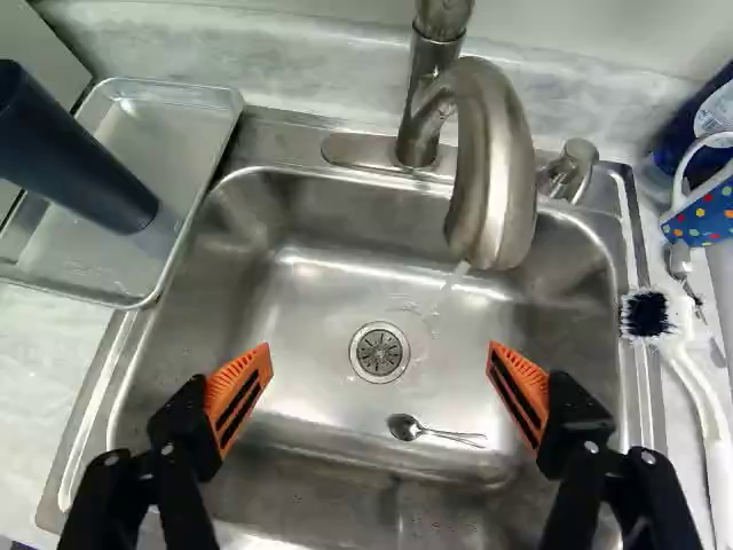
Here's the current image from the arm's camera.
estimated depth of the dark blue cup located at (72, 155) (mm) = 241
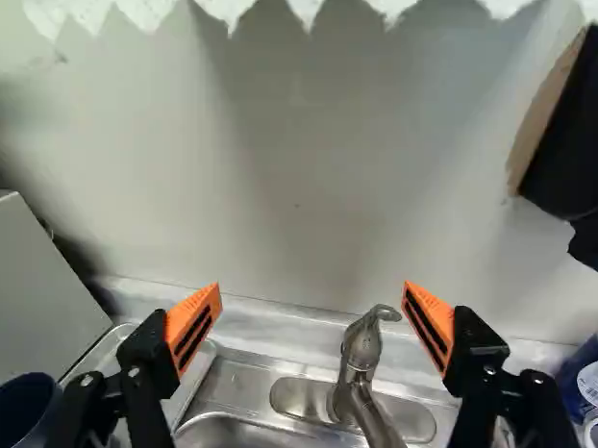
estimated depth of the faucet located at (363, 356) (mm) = 254
